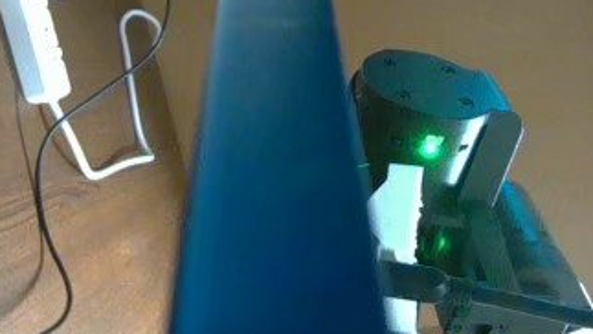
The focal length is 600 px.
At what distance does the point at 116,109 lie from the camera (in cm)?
80.3

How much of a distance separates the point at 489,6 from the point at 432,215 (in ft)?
2.586

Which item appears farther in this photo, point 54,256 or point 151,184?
point 151,184

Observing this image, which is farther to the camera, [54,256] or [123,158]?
[123,158]

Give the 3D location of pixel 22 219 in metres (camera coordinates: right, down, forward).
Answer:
(-0.246, 0.047, 0.528)

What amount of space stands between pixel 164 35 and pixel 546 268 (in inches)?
34.02

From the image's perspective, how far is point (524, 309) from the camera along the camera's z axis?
258mm

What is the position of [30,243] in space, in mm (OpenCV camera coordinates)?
(-241, 69, 533)

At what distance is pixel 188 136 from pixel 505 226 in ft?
2.677

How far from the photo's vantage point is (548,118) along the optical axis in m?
0.969

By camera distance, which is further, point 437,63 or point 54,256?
point 54,256

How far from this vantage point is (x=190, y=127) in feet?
3.436

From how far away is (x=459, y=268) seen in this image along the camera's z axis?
27.8cm

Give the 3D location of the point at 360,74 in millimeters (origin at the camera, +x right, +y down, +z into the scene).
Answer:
(27, -39, 252)

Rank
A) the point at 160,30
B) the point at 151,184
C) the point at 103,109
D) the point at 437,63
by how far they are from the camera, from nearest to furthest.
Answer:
the point at 437,63
the point at 103,109
the point at 151,184
the point at 160,30

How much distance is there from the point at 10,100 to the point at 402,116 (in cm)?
44.4

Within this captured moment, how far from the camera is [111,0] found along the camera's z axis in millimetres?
873

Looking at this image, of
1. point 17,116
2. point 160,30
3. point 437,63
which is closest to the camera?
point 437,63

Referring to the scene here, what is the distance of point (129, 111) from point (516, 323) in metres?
0.684

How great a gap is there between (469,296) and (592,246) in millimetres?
828

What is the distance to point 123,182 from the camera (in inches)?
30.22

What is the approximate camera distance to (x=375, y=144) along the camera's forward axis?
244 mm

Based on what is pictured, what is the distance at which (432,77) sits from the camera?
25.7 centimetres
